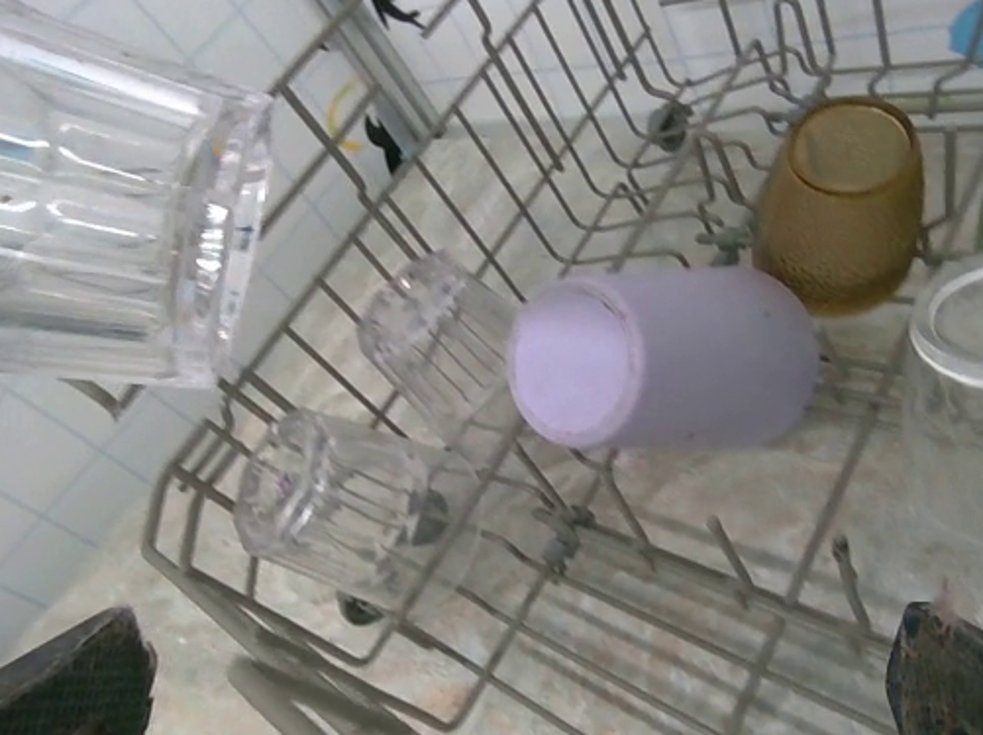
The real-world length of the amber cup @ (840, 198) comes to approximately 4 in.
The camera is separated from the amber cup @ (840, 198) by 12 in.
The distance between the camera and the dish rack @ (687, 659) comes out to 13 in.
